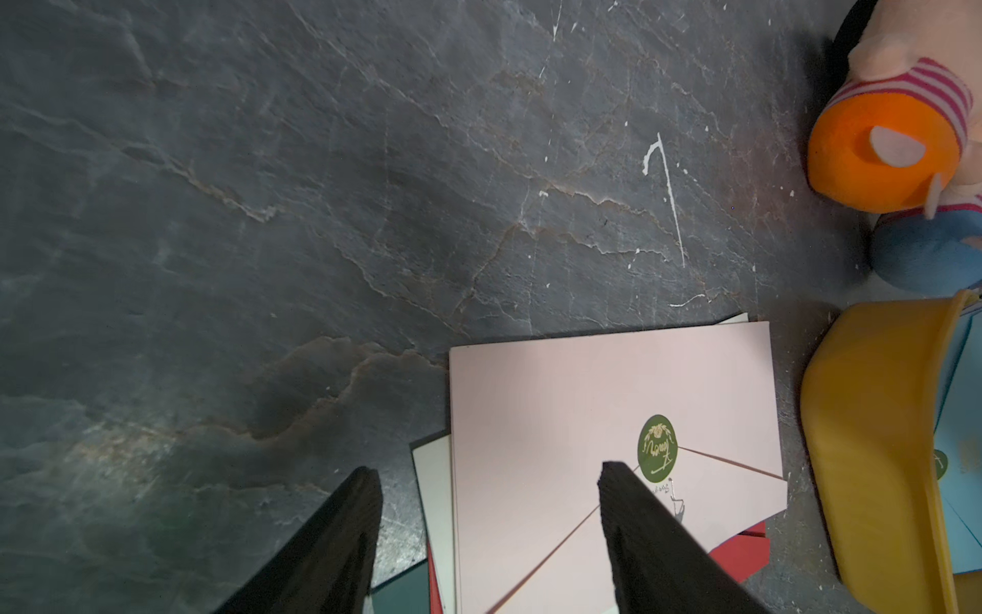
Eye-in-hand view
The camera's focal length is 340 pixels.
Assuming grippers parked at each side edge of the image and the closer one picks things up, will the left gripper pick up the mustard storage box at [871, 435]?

no

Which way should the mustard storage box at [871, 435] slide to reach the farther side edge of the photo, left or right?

left

